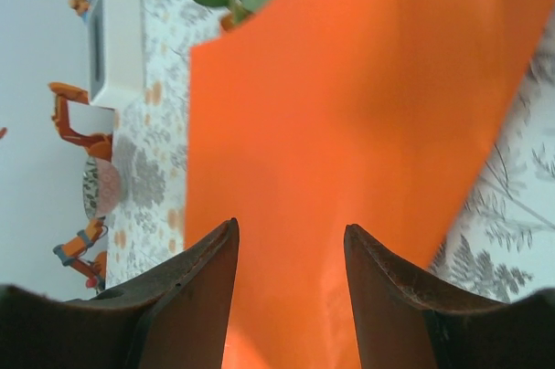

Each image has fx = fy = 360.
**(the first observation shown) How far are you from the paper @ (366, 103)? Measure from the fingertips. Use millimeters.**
92

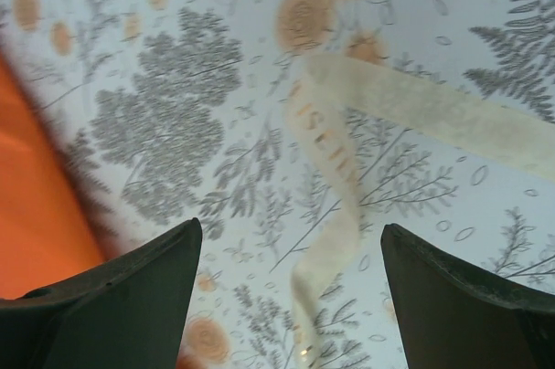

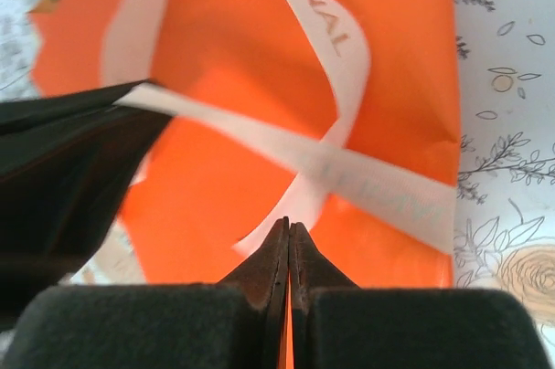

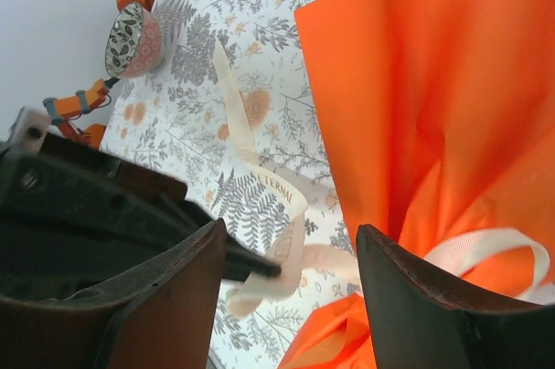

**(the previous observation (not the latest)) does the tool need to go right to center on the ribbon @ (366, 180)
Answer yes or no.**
yes

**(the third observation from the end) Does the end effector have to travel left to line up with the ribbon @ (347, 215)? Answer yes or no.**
no

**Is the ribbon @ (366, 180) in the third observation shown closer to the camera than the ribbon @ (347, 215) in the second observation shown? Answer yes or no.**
yes

